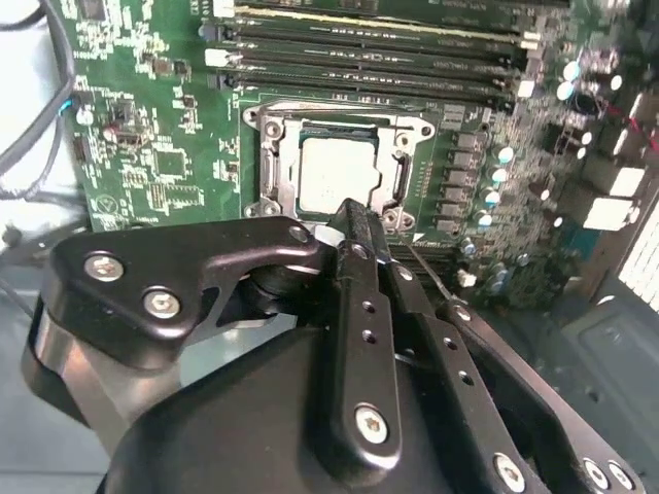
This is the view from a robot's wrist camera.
- Euclidean distance point (402,477) to point (311,117) (centimetres): 18.5
- camera proximity point (402,477) vs point (519,68): point (402,477)
- camera-to-point (62,243) distance (centimetres): 7.1
- true distance point (62,243) to point (519,68) (centimetres): 20.8
- point (311,117) distance from viewpoint (centimetres): 21.6
- point (592,104) depth (from camera) (centimetres): 20.6
